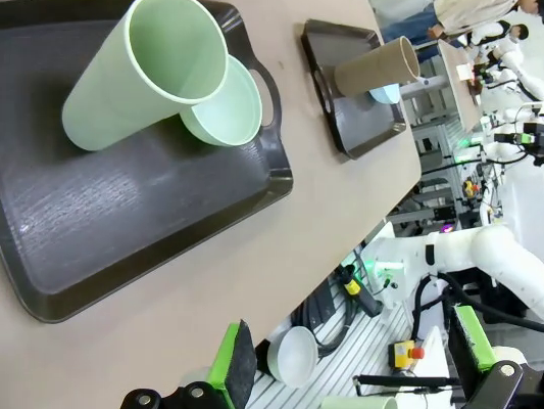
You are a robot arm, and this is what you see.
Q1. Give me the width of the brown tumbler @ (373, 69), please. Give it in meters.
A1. 0.074

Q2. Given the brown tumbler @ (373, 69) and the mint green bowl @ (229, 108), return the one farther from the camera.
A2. brown tumbler

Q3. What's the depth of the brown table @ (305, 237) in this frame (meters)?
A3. 0.578

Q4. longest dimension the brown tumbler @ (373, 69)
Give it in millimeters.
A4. 174

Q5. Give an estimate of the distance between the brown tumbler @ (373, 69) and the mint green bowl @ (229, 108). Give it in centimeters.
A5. 34.7

